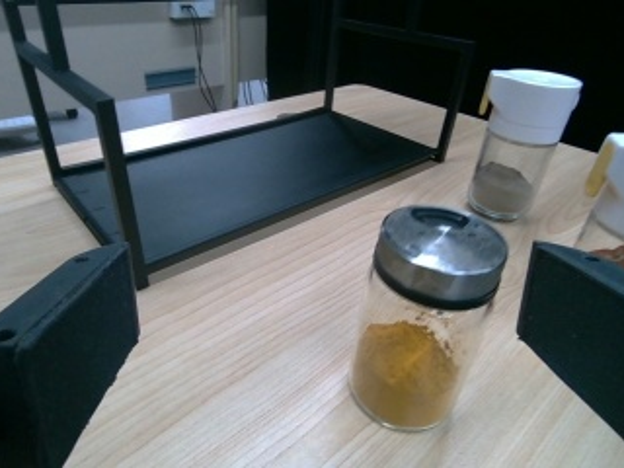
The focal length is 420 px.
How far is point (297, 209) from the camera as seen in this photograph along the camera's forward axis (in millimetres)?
436

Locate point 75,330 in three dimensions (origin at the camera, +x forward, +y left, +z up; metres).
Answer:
(0.067, 0.039, -0.016)

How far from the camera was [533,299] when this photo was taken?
98 millimetres

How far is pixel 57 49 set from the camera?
0.285 m

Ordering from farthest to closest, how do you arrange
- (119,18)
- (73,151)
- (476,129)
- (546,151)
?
(119,18) > (476,129) > (73,151) > (546,151)

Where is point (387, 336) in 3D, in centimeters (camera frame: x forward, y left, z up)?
(21.7, -3.7, -5.2)

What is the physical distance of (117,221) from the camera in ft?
0.964

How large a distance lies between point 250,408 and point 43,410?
0.201 meters

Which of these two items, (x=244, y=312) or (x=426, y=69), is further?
(x=426, y=69)

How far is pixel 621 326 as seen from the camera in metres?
0.076

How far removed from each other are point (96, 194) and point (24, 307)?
407 millimetres

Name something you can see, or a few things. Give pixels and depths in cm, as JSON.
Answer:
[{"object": "metal-lidded jar", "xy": [428, 316], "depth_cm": 20.4}]

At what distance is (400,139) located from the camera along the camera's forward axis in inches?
24.12

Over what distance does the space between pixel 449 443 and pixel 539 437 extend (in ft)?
0.177

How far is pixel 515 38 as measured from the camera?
91.6 cm

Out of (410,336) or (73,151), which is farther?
(73,151)

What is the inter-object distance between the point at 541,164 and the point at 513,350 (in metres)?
0.205

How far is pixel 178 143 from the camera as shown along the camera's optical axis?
531mm
